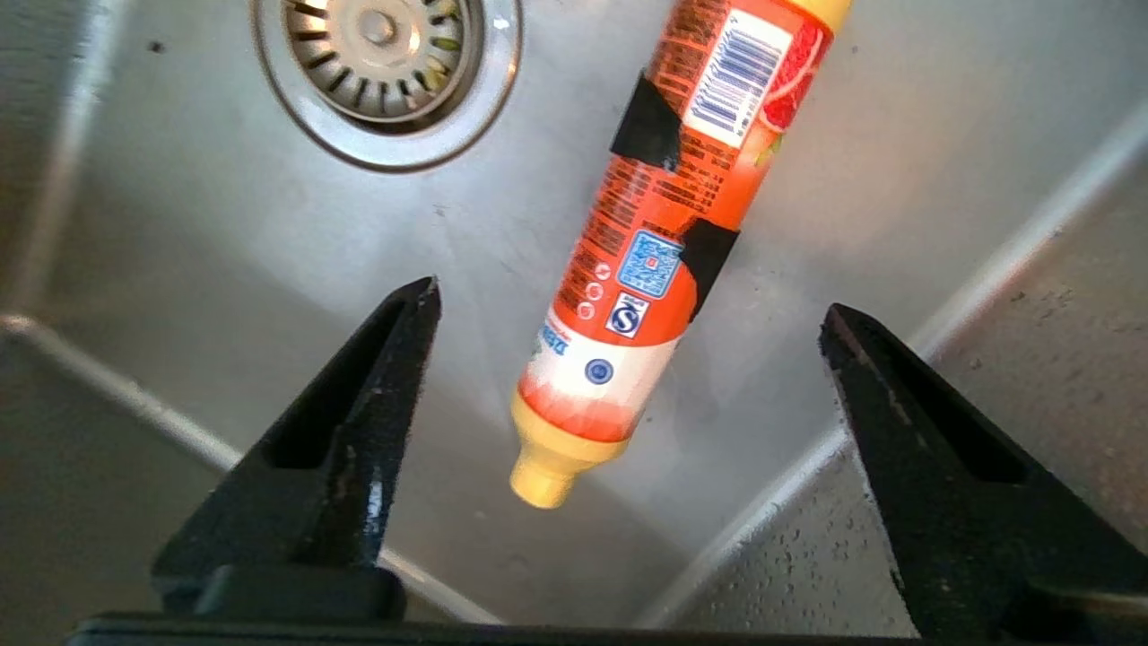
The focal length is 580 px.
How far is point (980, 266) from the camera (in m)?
0.230
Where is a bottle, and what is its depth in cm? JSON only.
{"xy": [665, 225], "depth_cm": 19.4}
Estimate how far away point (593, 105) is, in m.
0.236
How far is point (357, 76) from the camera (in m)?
0.247
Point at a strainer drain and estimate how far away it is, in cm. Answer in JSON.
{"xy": [386, 72], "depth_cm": 24.3}
